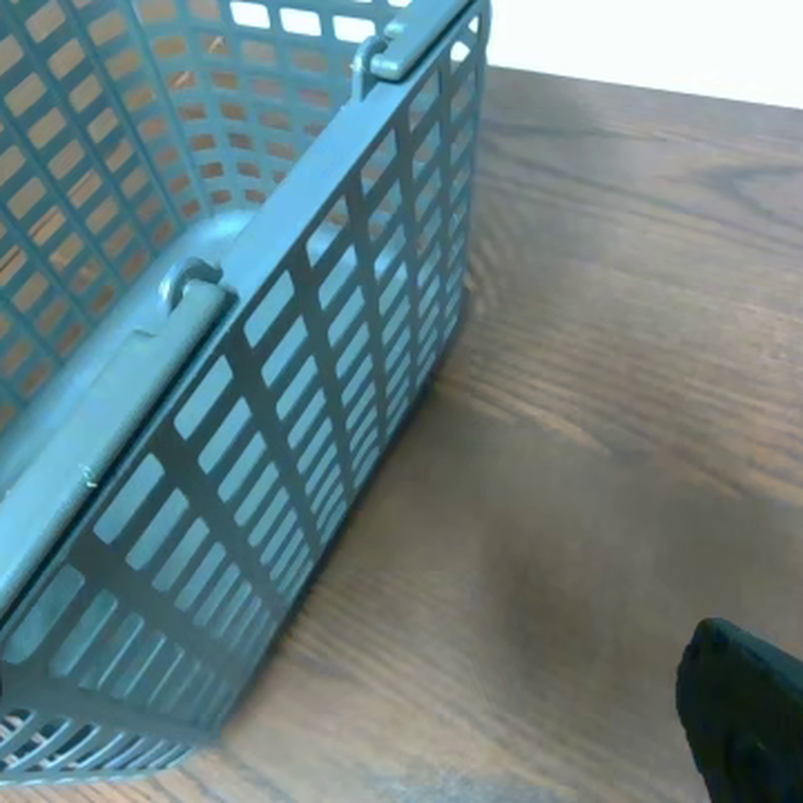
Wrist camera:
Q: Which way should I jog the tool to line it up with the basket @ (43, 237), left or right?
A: left
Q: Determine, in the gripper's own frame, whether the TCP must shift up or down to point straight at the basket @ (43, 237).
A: down
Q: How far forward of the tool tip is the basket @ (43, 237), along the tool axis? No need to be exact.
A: 38 cm
